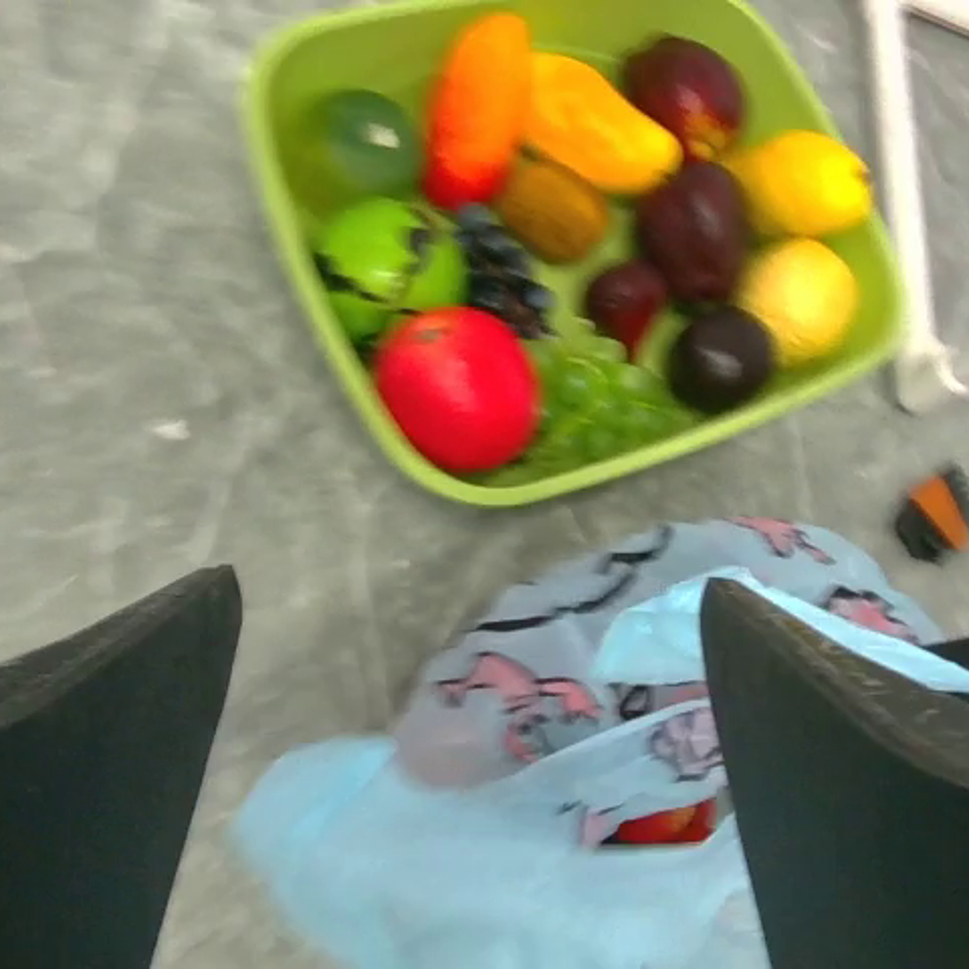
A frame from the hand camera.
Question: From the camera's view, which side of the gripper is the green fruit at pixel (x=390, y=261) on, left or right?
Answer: Left

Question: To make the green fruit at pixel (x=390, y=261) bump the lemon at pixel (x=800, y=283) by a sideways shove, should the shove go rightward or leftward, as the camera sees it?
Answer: Rightward

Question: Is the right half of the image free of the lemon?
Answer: No

